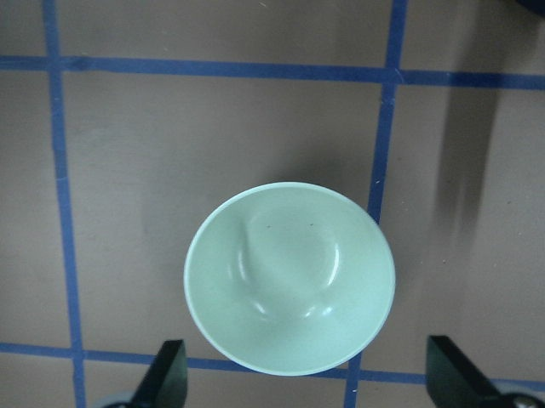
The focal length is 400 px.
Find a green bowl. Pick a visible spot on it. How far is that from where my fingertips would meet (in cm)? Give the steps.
Where the fingertips would meet: at (303, 347), depth ≈ 16.0 cm
Green bowl: at (290, 275), depth ≈ 30.7 cm
Forward = object depth - fingertip depth = 30.7 - 16.0 = 14.7 cm
Right of the fingertips ≈ 0.1 cm
Down from the fingertips ≈ -0.3 cm
Distance = √(forward² + right² + down²) = √(14.7² + 0.1² + (-0.3)²) = 14.7 cm
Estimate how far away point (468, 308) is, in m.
0.306
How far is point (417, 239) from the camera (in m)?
0.295
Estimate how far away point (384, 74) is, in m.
0.266
